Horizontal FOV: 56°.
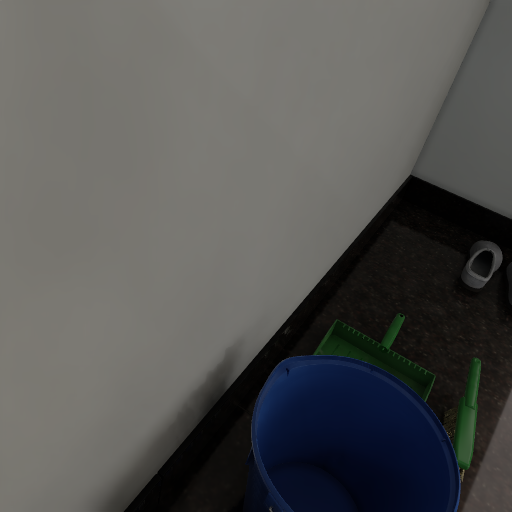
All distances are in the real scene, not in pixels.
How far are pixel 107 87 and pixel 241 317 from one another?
1.586 feet

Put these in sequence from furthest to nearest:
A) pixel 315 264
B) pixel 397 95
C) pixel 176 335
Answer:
pixel 315 264 > pixel 397 95 > pixel 176 335

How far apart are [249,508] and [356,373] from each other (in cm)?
25.1

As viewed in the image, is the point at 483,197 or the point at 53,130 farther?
the point at 483,197

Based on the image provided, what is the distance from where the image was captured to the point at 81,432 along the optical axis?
43.0 cm

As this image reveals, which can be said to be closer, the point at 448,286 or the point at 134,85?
the point at 134,85

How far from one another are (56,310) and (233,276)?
290 mm

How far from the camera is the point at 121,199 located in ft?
1.036

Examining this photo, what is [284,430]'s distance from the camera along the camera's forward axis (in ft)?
2.613

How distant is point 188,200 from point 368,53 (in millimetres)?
373

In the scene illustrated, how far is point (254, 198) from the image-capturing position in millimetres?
520

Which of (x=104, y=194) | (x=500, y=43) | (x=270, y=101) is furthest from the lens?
(x=500, y=43)

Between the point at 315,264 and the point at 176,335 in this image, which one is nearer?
the point at 176,335

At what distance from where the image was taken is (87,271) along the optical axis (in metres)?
0.322

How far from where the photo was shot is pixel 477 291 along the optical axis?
1383 millimetres

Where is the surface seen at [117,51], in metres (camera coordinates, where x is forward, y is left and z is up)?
(0.252, 0.073, 0.108)

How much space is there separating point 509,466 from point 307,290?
0.533 meters

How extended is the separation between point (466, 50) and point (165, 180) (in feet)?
4.531

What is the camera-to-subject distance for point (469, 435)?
0.918m

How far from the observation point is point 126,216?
33.0cm

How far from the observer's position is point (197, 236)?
0.442 m

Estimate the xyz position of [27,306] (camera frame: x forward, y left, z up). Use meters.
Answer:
(0.287, 0.137, -0.030)

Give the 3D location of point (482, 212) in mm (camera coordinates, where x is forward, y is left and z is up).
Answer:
(1611, -765, 147)
